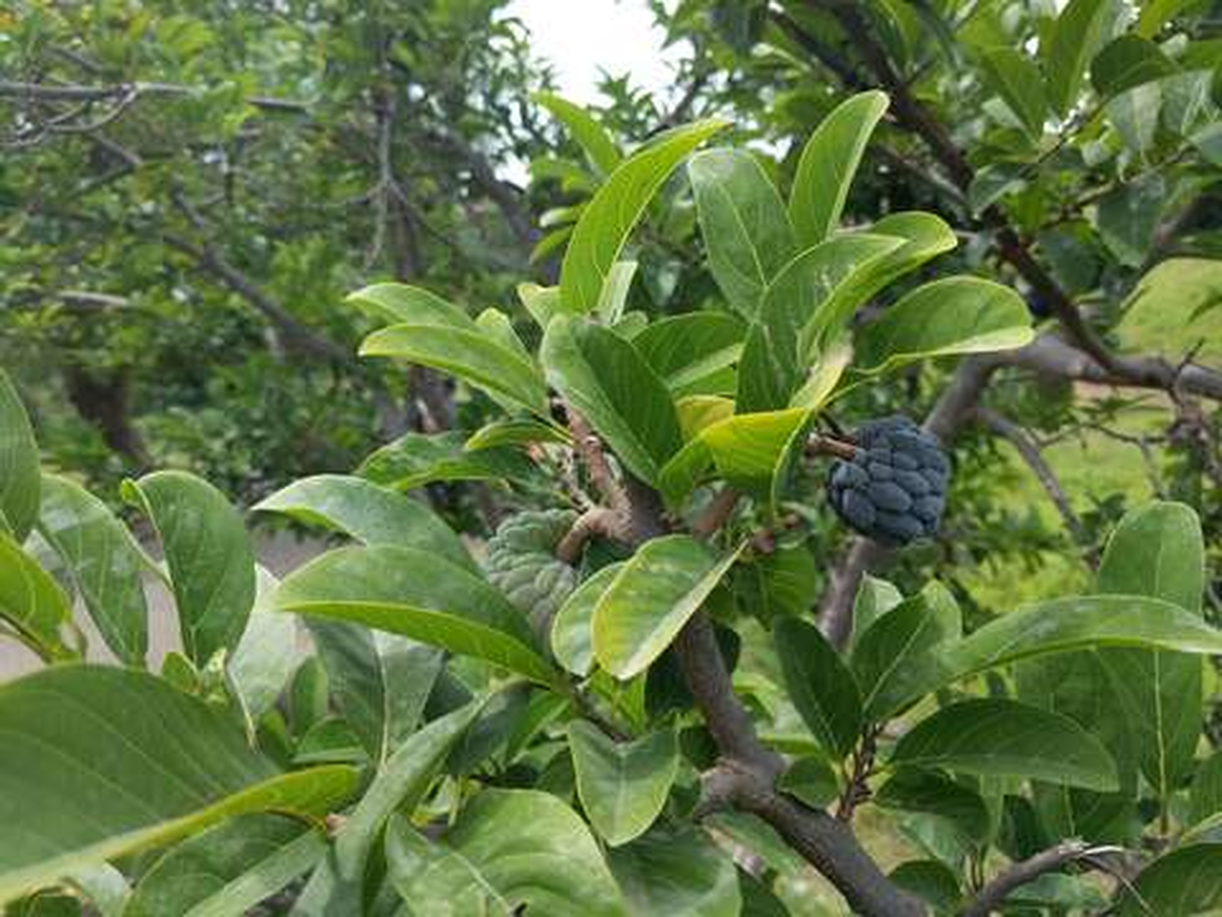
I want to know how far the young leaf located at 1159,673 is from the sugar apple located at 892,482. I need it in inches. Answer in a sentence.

Measured in 3D, the distance from the young leaf located at 1159,673 to the sugar apple located at 892,482 is 5 inches.

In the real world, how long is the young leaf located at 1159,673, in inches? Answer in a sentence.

The length of the young leaf located at 1159,673 is about 4 inches.

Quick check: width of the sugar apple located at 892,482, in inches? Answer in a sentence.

The real width of the sugar apple located at 892,482 is roughly 2 inches.

